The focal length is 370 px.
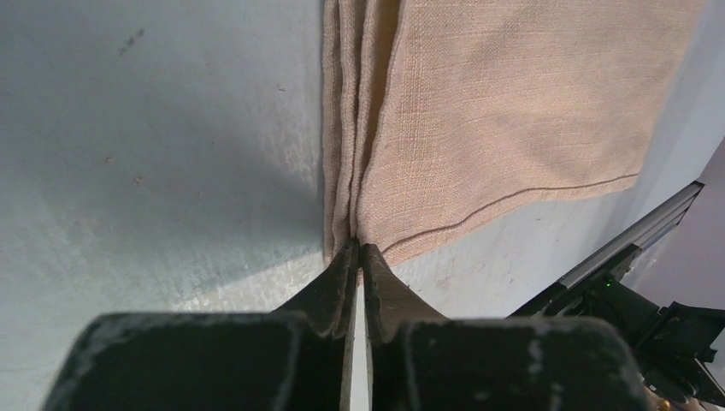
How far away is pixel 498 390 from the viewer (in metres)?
0.03

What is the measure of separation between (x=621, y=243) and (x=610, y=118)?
1.049ft

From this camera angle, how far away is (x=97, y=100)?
0.08 m

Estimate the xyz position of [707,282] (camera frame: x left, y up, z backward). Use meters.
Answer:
(-0.580, -0.126, -0.616)

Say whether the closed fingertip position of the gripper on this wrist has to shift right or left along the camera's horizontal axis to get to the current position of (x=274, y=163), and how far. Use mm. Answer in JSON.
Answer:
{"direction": "left", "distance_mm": 27}

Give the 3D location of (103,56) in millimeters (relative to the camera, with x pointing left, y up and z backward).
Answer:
(57, 33, -80)

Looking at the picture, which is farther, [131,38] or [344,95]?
[344,95]

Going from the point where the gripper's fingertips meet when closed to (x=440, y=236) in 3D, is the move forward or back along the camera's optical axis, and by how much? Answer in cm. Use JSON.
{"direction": "forward", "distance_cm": 3.3}

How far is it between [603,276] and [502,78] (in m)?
0.39

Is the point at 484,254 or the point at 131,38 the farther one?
the point at 484,254

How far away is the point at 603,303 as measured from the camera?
424 mm

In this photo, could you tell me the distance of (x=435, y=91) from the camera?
136 mm

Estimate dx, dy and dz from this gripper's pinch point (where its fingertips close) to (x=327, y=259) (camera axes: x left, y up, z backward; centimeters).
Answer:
(1.4, -0.4, -0.3)

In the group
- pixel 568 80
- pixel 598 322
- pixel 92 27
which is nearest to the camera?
pixel 598 322

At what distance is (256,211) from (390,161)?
0.172 feet

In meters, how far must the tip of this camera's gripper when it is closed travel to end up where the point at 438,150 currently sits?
0.05

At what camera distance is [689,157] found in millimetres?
446

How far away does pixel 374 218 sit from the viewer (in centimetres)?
14.9

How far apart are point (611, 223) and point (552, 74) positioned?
11.36 inches

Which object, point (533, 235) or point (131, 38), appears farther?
point (533, 235)

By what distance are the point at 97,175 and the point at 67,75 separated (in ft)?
0.08

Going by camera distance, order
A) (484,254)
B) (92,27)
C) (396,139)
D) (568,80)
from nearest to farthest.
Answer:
1. (92,27)
2. (396,139)
3. (568,80)
4. (484,254)

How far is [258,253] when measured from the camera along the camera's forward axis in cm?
13.1

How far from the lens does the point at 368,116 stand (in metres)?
0.13

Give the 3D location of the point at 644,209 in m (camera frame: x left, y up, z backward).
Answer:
(-0.337, -0.003, -0.438)

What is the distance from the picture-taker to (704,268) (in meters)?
0.61

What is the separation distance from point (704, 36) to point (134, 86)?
14.64 inches
